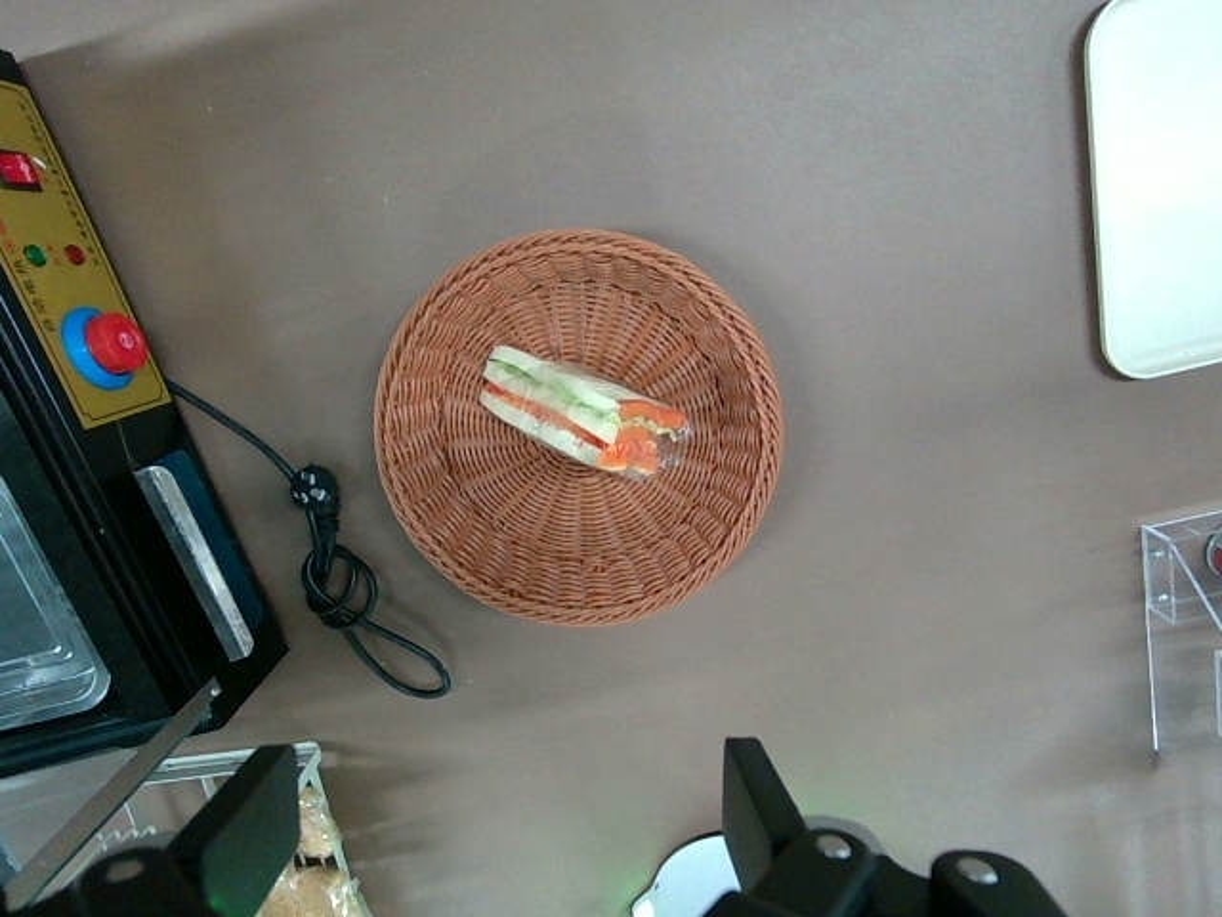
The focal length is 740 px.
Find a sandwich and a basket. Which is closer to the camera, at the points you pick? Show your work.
Sandwich: at (579, 409), depth ≈ 47.7 cm
Basket: at (459, 497), depth ≈ 58.6 cm
Comparison: 47.7 < 58.6
Answer: sandwich
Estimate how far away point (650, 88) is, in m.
0.517
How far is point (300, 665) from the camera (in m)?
0.650
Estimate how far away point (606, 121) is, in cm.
52.3
